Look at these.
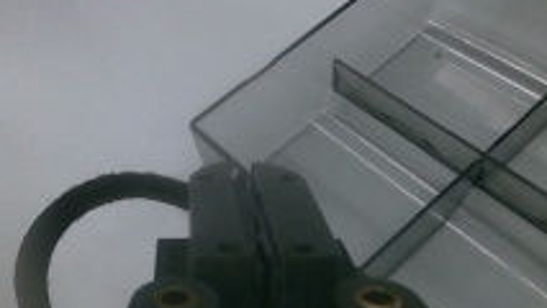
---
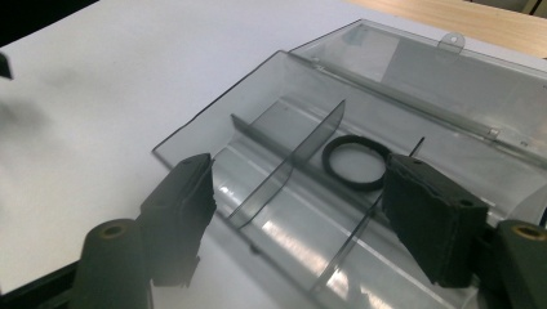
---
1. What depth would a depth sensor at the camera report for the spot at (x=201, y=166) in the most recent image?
It's about 3.5 in away.
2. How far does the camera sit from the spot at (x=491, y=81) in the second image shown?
Roughly 8.7 in from the viewpoint.
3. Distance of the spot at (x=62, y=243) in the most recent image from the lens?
The spot at (x=62, y=243) in the most recent image sits about 7.6 in away.
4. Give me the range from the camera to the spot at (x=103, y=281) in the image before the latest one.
Somewhere near 7.4 in.
